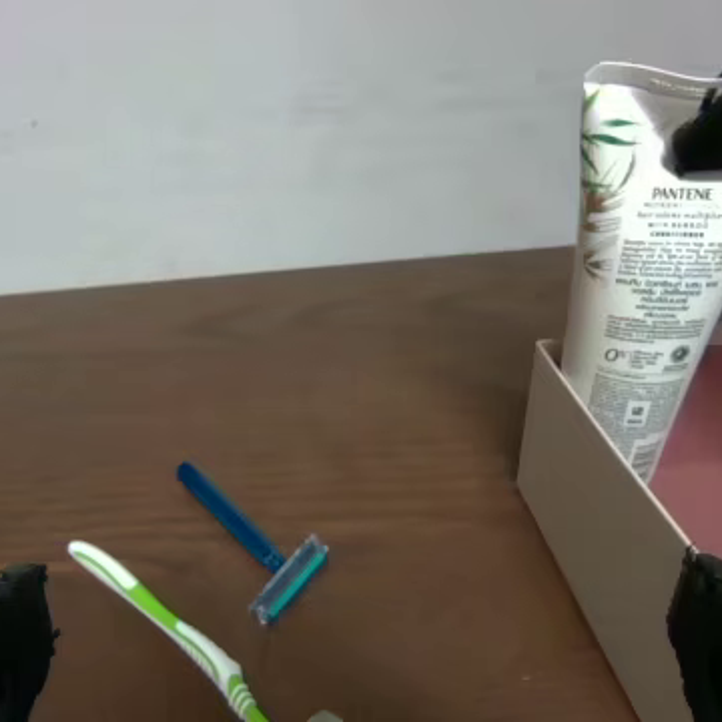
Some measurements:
What three-part shift, in the hand's frame, reaches the toothbrush at <219, 668> in metres? Return JSON. Count left and down and forward as positive. Answer: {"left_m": 0.051, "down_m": 0.151, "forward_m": 0.107}
in gripper frame, up/down to the white Pantene tube at <666, 223> in metres? Return JSON. Count down as positive. Answer: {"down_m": -0.014}
How far in front of the tool tip does the white Pantene tube at <666, 223> sit along the approach axis, ignoring sideways offset in metres? Return JSON. Answer: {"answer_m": 0.161}
So is the white Pantene tube at <666, 223> left of the fingers, or right of them? Return JSON. Answer: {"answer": "right"}
